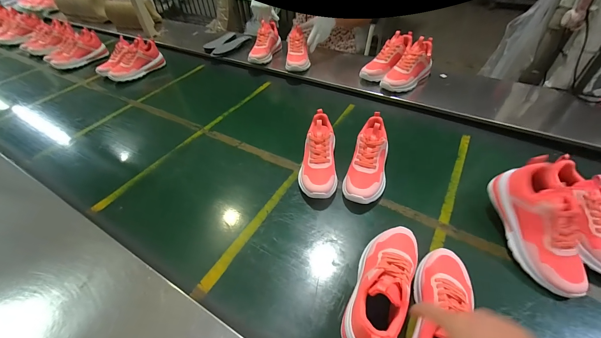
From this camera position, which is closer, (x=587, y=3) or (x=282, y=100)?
(x=587, y=3)

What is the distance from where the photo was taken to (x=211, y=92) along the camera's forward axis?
1.397m

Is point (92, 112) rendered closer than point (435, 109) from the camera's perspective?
No

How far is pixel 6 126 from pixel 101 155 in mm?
367

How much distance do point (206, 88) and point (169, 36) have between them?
11.37 inches

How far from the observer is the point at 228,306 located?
452 millimetres

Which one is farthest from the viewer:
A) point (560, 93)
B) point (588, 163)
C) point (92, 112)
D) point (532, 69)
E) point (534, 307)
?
point (532, 69)

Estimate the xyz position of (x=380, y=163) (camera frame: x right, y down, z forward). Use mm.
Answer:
(183, -13, 607)

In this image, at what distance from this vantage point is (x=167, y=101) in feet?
4.245

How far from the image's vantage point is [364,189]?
0.576m

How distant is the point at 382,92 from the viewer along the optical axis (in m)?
0.876

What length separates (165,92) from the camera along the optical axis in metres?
1.273

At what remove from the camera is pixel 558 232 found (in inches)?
17.78

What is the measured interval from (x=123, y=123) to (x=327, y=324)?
916 mm

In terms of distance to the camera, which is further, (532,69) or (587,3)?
(532,69)

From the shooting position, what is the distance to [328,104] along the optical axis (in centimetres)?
133.4

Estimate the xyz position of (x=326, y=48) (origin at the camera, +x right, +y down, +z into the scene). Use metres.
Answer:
(0.113, -0.521, 1.137)

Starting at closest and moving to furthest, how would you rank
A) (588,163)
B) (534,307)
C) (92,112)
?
(534,307) → (588,163) → (92,112)

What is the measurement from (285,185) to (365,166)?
19.4 cm

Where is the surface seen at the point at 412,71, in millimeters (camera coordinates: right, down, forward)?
(357, -312, 842)

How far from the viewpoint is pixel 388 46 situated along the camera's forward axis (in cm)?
88.5

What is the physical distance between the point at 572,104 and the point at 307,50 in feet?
2.827

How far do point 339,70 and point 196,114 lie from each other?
0.786 metres
